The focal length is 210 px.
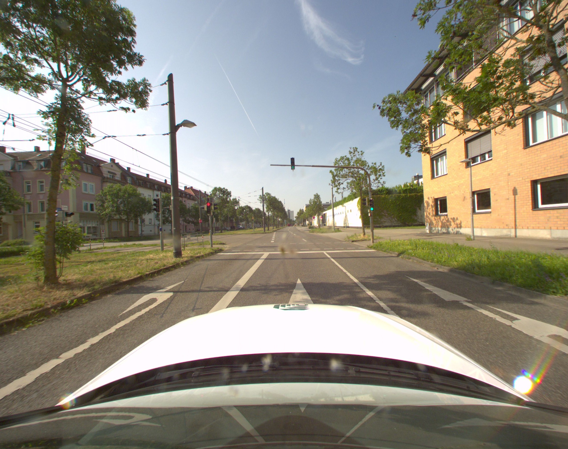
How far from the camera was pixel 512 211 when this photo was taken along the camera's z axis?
12123 mm

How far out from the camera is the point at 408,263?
779cm

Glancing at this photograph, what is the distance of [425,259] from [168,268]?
9.17 m

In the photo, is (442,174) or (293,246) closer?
(293,246)

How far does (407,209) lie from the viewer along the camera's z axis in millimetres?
37601

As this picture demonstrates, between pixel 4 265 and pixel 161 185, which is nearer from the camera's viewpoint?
pixel 4 265

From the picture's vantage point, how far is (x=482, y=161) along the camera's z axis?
14.3 metres

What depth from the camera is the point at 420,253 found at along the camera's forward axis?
28.1 ft

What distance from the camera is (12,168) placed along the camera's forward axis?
36591mm

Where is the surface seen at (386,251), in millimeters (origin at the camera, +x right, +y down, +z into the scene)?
(4892, 1387, 10531)

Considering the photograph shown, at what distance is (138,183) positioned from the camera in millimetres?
53335

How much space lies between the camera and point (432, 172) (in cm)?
1890

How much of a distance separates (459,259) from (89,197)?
177 ft

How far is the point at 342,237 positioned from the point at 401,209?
68.6 feet

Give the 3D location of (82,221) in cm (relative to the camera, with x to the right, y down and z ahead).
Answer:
(-3712, -35, 3839)

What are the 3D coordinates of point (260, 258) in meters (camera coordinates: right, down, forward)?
(-1.29, 1.60, 9.85)

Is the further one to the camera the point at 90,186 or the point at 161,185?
the point at 161,185

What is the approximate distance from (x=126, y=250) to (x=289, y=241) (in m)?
12.3

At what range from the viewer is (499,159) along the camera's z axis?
12.7 meters

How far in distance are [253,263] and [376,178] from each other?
1279 centimetres

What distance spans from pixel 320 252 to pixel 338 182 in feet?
32.7

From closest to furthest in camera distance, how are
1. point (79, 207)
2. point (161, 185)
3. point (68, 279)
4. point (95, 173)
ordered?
1. point (68, 279)
2. point (79, 207)
3. point (95, 173)
4. point (161, 185)

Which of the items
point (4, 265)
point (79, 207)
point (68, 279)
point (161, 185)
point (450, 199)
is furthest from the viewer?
point (161, 185)
